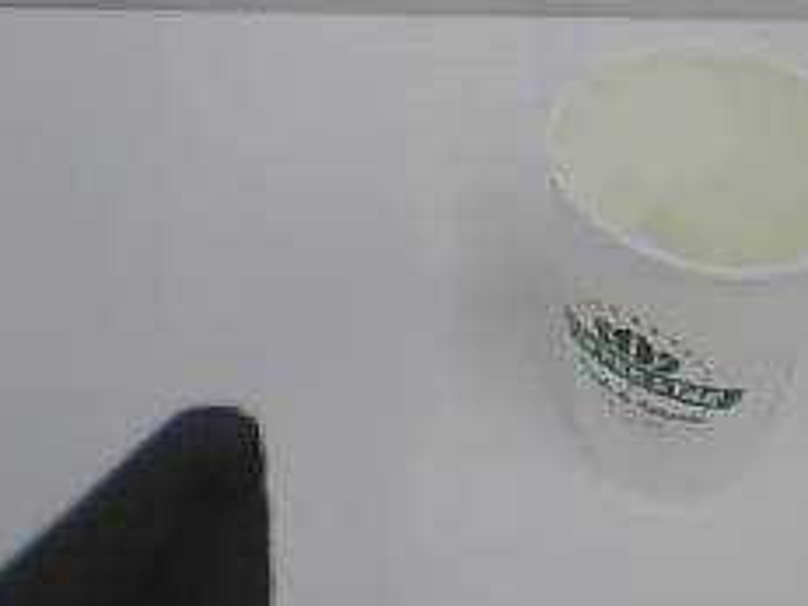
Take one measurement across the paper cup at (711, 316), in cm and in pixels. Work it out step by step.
Real size ≈ 12.9 cm
Endpoints: (711, 50), (711, 492)
Size in pixels = 492 - 50 = 442 px
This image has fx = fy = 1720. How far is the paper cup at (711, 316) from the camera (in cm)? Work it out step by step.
Depth = focal length * real size / size in pixels = 1720 * 12.9 / 442 = 50.2 cm
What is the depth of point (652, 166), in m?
0.495
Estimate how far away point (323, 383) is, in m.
0.526
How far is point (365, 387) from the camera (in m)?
0.527
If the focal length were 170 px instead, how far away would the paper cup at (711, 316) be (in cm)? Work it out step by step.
Depth = focal length * real size / size in pixels = 170 * 12.9 / 442 = 5.0 cm
